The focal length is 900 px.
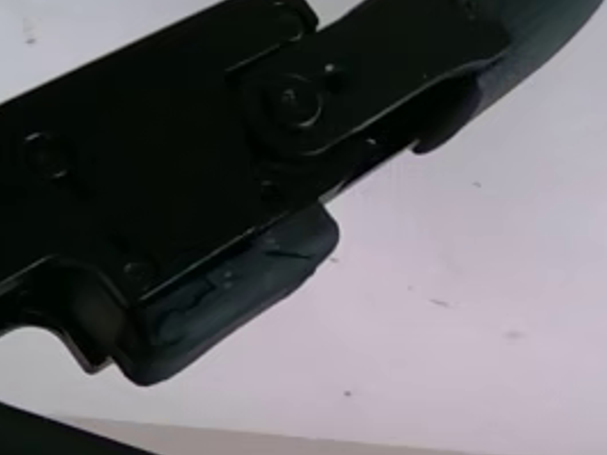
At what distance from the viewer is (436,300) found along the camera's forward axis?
17.49 inches

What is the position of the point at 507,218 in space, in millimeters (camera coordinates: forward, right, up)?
(384, 88, 4)

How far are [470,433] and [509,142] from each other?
289mm

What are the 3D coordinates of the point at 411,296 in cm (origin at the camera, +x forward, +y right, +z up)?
(44.3, 5.4, -3.4)

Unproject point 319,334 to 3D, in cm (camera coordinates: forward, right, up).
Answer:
(48.7, 0.9, -5.9)

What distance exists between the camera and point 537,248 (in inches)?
15.71

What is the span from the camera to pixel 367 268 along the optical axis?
427mm

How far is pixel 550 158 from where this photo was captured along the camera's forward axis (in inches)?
13.77

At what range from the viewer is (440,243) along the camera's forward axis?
404mm

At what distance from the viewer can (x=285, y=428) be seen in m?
0.59

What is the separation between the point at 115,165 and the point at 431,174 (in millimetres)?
292

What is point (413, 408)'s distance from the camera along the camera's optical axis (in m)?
0.56

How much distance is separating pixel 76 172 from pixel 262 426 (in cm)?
52.1

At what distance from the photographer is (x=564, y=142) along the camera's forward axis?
341 mm

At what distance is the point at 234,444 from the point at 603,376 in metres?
0.24

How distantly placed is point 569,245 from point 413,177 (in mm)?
82

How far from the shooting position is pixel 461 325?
0.46 meters
